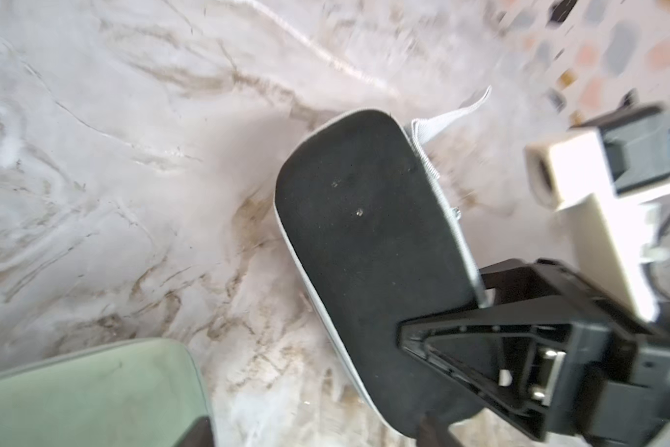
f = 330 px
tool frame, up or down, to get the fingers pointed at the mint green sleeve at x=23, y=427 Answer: It's down.
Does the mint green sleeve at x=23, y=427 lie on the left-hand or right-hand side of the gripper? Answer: Left.
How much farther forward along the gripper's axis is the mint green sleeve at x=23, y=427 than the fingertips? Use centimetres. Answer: The mint green sleeve at x=23, y=427: 2.9 centimeters.
